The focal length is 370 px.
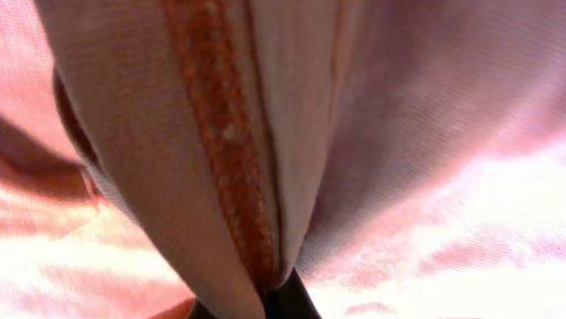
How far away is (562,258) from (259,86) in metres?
0.13

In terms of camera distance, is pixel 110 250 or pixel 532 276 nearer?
pixel 110 250

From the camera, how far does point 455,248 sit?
13.1 cm

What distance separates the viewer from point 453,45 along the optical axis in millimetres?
80

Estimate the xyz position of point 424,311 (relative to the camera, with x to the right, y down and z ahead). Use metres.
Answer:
(0.058, 0.063, 0.161)

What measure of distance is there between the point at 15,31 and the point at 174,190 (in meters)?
0.05

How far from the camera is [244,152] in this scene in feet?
0.27

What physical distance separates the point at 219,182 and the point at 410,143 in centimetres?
4.9

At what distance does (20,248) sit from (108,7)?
0.10 m

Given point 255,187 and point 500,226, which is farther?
point 500,226

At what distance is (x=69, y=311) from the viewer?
0.462ft

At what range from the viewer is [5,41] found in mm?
75

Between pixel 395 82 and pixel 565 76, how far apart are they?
0.04 meters

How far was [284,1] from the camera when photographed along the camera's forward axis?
6.7 centimetres

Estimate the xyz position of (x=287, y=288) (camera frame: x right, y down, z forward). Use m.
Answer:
(0.001, 0.025, 0.074)

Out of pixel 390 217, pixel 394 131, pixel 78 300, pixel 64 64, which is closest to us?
pixel 64 64

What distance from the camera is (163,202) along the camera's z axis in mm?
79

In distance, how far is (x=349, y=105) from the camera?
9.0 cm

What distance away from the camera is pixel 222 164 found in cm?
8.2

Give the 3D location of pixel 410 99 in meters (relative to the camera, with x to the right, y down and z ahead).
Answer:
(0.029, -0.014, 0.088)

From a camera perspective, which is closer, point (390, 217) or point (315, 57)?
point (315, 57)

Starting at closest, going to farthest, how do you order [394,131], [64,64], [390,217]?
[64,64]
[394,131]
[390,217]

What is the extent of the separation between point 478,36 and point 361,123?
31 mm
